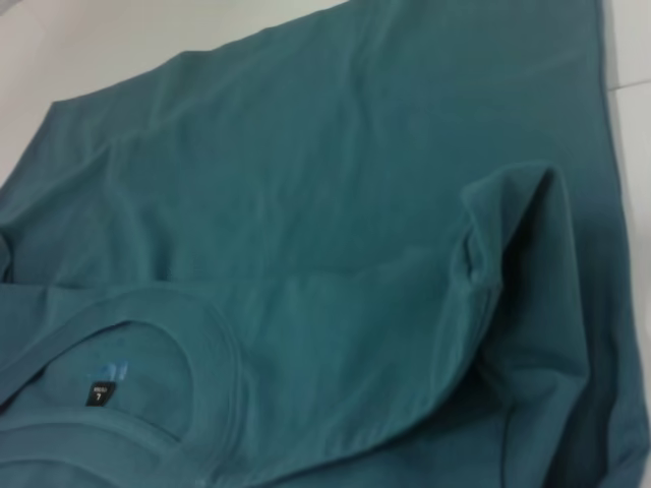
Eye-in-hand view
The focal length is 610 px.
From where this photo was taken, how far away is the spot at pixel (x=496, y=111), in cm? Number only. 34.5
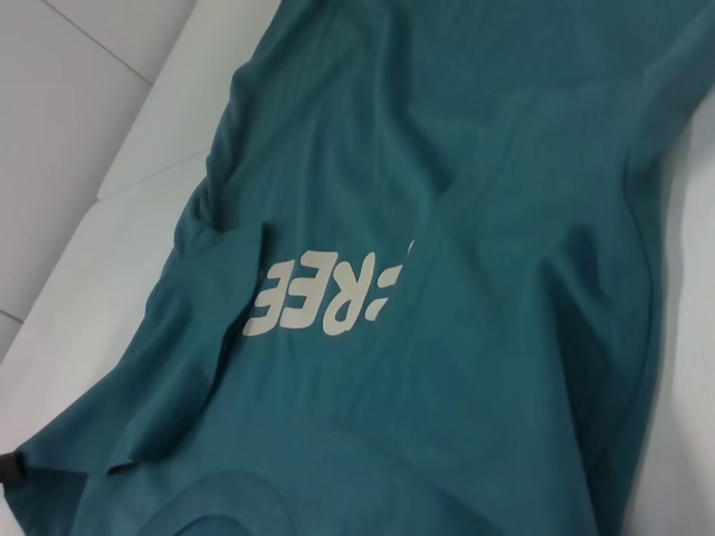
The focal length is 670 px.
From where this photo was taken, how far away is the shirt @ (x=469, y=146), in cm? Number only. 36.4
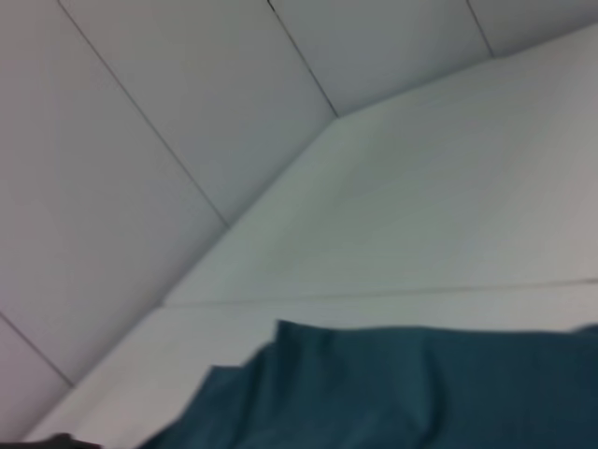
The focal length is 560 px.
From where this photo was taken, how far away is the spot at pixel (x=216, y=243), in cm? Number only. 103.0
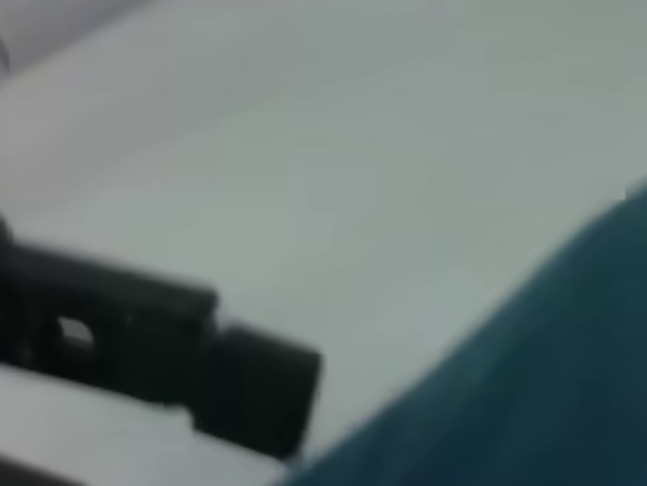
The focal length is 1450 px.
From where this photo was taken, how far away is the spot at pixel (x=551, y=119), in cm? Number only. 49.2
